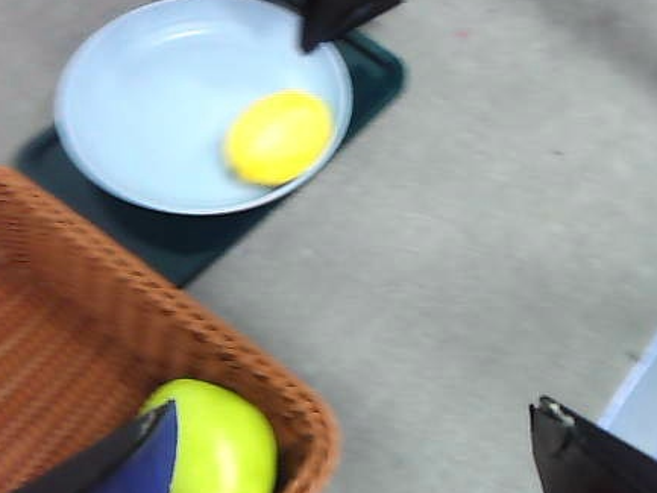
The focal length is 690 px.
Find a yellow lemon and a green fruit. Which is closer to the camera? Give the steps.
Yellow lemon: pixel (278, 138), depth ~ 46.5 cm
Green fruit: pixel (222, 461), depth ~ 32.4 cm
Comparison: 32.4 < 46.5
Answer: green fruit
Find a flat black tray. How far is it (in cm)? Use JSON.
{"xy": [369, 70], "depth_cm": 54.3}
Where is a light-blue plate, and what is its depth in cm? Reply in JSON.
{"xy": [150, 100], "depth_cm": 52.3}
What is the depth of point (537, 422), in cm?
12.9
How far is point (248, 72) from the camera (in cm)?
53.8
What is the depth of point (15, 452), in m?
0.396
